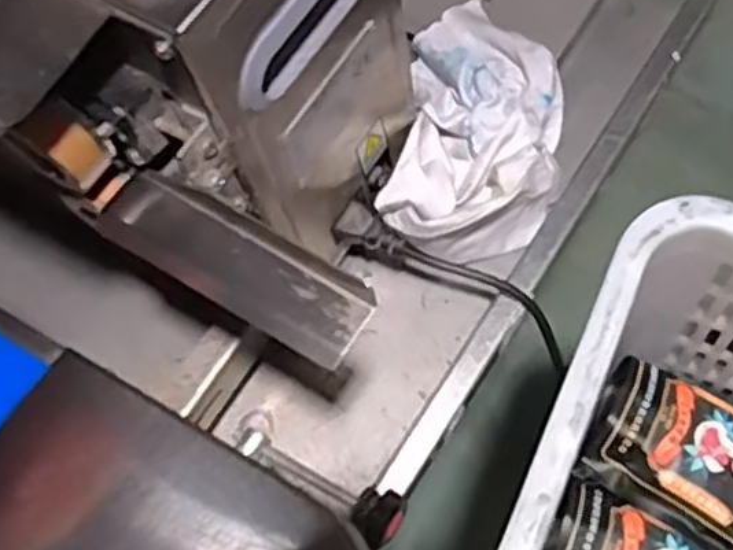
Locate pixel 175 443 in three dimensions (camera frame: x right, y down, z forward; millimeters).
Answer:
(-72, 65, 362)

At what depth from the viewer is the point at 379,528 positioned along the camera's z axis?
0.357m

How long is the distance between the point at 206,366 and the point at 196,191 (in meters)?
0.143

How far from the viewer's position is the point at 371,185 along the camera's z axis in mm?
552

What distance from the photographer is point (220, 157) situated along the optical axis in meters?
0.390

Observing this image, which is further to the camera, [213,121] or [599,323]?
[599,323]

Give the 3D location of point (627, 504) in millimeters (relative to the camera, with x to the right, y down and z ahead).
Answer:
(175, 154, 593)

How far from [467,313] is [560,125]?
140 millimetres

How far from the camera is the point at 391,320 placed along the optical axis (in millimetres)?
566

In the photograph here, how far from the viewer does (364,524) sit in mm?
357

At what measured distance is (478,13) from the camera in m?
0.644

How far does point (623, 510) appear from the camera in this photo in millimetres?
586

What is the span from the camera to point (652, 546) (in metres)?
0.576

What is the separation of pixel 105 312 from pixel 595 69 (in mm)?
364

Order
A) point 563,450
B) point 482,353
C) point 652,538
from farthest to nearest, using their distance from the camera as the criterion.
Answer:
point 652,538
point 482,353
point 563,450

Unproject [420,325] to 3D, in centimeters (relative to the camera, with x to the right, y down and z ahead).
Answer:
(3.5, 3.2, 56.4)

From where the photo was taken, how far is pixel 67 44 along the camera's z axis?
0.335 metres

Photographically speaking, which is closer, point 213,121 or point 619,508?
point 213,121

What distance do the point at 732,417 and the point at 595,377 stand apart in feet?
0.777

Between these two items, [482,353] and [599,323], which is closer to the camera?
[599,323]

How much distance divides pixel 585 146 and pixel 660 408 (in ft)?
0.607

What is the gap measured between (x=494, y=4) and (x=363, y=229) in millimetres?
231

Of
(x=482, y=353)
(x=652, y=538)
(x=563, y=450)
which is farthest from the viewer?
(x=652, y=538)
